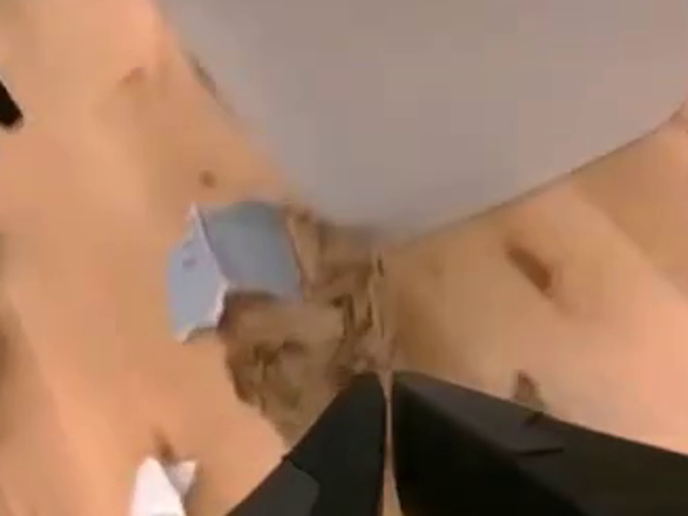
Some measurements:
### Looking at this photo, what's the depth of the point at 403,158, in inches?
about 10.3 in

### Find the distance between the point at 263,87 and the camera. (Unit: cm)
about 20.4 cm

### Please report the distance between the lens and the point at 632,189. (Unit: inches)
about 12.2 in

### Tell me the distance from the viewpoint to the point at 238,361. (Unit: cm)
about 31.1 cm

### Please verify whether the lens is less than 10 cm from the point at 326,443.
yep

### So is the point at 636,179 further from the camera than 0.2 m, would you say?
yep

